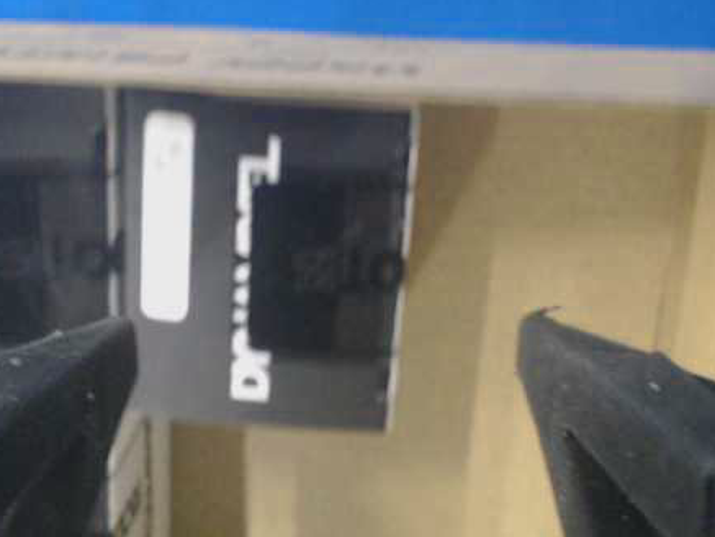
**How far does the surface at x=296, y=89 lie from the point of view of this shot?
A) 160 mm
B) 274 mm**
A

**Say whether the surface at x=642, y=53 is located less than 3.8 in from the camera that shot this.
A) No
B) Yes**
A

